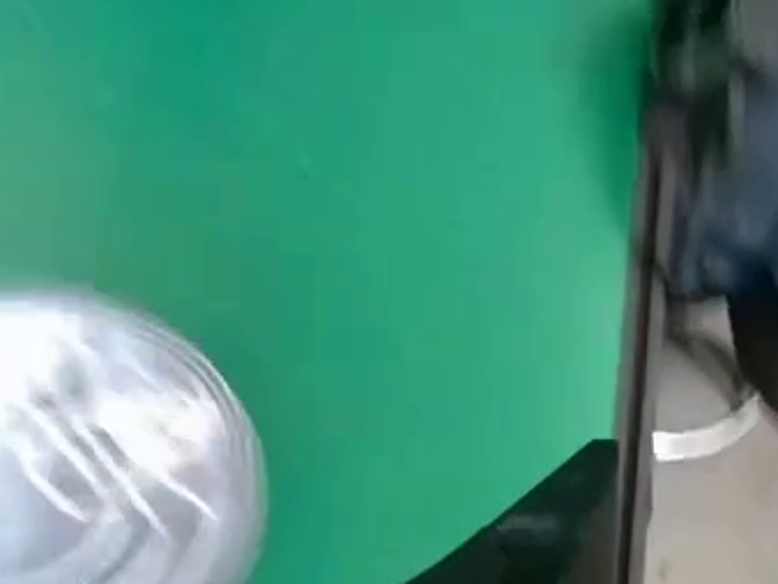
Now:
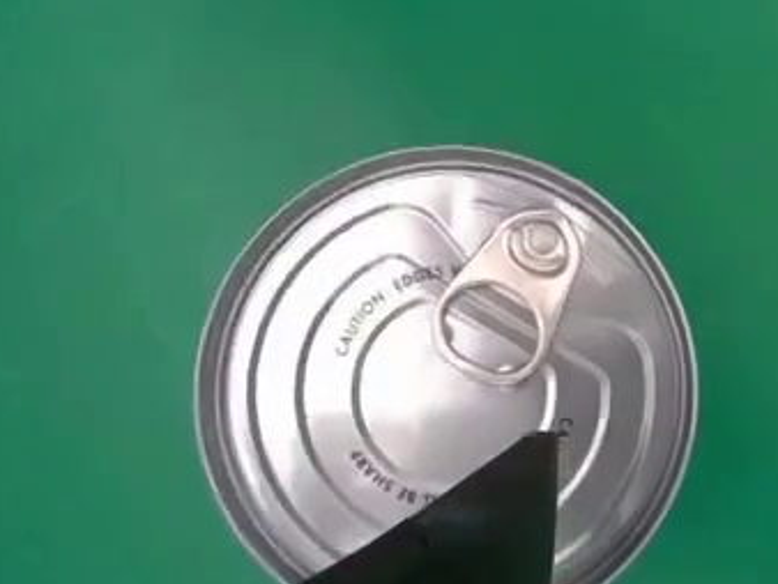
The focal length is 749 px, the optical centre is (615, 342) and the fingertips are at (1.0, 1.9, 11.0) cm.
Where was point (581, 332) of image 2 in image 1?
[161, 498]
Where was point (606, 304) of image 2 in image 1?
[191, 480]
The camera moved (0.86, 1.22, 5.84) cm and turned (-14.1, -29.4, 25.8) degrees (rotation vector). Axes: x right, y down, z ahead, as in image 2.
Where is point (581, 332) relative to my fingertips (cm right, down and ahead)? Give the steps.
In image 1: (161, 498)
Lens distortion: too large to triangulate
Depth by eye ≈ 13.4 cm
Right of the camera = (x − centre x) × depth / focal length = (581 − 615) × 13.4 / 749 = -0.6 cm
Down from the camera = (y − centre y) × depth / focal length = (332 − 342) × 13.4 / 749 = -0.2 cm
From the fingertips = (right, down, depth) − fingertips = (-0.6, -0.2, 13.4) − (1.0, 1.9, 11.0) = (-1.6, -2.1, 2.4) cm
Between the fingers? no
